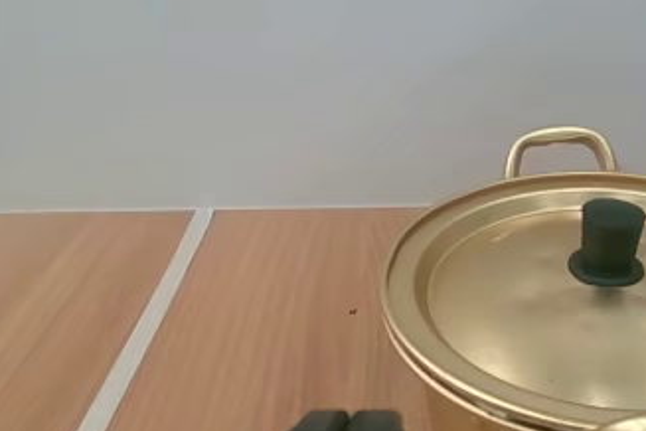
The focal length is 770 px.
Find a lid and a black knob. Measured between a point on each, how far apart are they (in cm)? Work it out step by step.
Lid: pixel (575, 301), depth ≈ 26.9 cm
Black knob: pixel (603, 261), depth ≈ 27.4 cm
Offset across the image ≈ 1.7 cm
Depth offset = 27.4 - 26.9 = 0.5 cm
Distance = sqrt(offset across the image^2 + depth offset^2) = sqrt(1.7^2 + 0.5^2) = 1.8 cm
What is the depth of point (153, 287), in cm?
41.9
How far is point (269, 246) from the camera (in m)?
0.46
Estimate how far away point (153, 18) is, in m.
0.44
